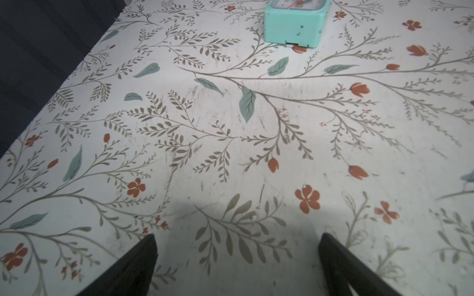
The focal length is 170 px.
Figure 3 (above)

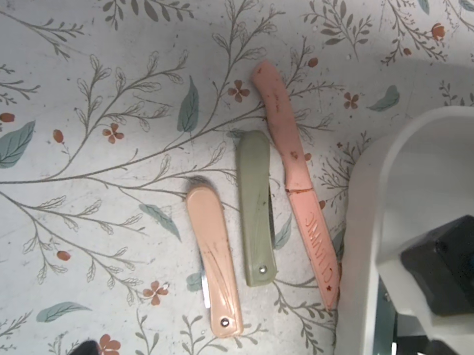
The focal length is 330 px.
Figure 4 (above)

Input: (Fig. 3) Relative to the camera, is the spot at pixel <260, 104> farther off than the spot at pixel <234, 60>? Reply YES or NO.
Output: NO
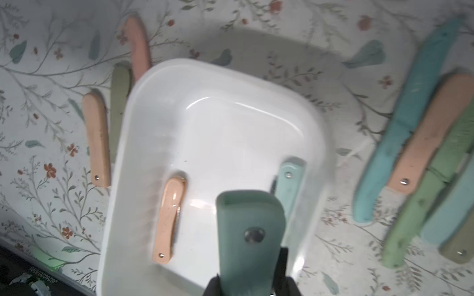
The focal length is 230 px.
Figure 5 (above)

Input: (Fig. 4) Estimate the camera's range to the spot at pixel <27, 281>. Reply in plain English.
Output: The spot at pixel <27, 281> has a depth from the camera of 0.223m.
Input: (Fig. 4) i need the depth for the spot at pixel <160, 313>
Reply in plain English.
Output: The distance between the lens and the spot at pixel <160, 313> is 0.232m.
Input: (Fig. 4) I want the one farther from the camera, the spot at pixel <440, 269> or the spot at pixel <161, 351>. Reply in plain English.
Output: From the camera's viewpoint, the farther of the spot at pixel <440, 269> and the spot at pixel <161, 351> is the spot at pixel <161, 351>.
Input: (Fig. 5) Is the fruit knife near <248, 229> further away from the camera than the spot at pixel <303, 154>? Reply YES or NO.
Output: NO
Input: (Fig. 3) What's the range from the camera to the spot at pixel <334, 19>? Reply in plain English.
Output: The picture puts the spot at pixel <334, 19> at a depth of 0.195m.
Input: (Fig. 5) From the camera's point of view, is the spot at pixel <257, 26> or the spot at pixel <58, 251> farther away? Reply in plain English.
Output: Comparing the spot at pixel <257, 26> and the spot at pixel <58, 251>, the more distant object is the spot at pixel <58, 251>.
